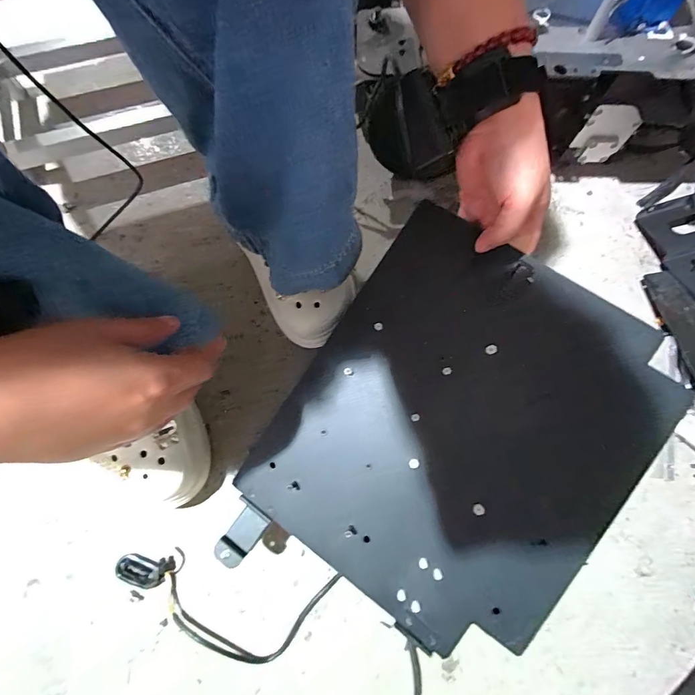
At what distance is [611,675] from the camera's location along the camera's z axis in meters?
0.38

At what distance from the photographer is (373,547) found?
1.098 feet

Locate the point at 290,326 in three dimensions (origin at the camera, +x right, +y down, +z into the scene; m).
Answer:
(-0.067, -0.025, 0.445)

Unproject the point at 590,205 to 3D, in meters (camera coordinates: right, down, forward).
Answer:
(0.371, -0.216, 0.564)

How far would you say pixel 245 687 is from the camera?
38.4 centimetres

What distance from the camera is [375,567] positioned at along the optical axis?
13.13 inches

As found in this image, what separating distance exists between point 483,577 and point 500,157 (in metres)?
0.34

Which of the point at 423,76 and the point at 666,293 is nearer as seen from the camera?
the point at 423,76

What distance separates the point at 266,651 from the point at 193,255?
485mm

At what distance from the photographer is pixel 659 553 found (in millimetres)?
419

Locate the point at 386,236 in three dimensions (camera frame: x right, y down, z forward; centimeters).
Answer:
(5.6, -16.0, 53.8)

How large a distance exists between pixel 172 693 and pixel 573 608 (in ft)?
1.42

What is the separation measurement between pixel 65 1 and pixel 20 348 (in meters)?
1.04

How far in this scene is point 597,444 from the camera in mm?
312

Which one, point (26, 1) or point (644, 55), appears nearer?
point (644, 55)

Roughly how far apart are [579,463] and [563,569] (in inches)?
3.45

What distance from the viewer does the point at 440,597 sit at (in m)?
0.32

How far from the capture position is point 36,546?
0.43 meters

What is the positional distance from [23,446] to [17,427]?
1.2 centimetres

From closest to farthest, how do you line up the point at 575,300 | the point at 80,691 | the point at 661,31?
the point at 575,300
the point at 80,691
the point at 661,31

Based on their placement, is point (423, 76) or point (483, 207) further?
point (423, 76)

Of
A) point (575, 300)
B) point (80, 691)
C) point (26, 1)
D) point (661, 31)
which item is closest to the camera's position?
point (575, 300)

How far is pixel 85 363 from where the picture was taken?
0.623ft
